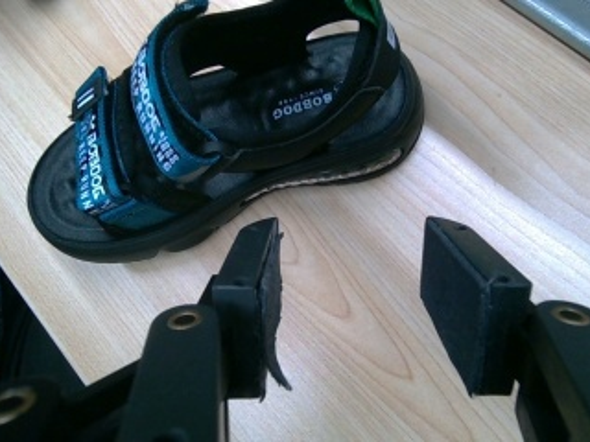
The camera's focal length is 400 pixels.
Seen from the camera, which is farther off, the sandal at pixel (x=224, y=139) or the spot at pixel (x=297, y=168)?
That's the spot at pixel (x=297, y=168).
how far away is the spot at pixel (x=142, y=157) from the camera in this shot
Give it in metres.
Estimated at 0.17 metres.
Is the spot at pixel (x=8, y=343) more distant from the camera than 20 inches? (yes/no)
no
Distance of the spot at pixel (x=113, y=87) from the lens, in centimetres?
Approximately 18 centimetres.
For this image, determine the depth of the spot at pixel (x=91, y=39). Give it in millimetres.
The camera is 252 millimetres from the spot at pixel (x=91, y=39).
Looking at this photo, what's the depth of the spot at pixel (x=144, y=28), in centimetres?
Estimated at 25 centimetres.
